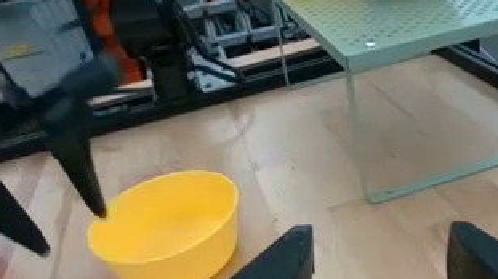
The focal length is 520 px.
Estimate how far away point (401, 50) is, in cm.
39.7
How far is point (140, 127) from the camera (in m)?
0.682
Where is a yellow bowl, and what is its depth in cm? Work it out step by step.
Location: (165, 239)
Edge pixels: (110, 264), (237, 200)
Span in pixels = √((237 - 110)² + (264 - 200)²) = 142 px
Actual span ≈ 11.1 cm
Distance = focal length · actual span / span in pixels = 520 · 11.1 / 142 = 40.6 cm
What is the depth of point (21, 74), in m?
3.285
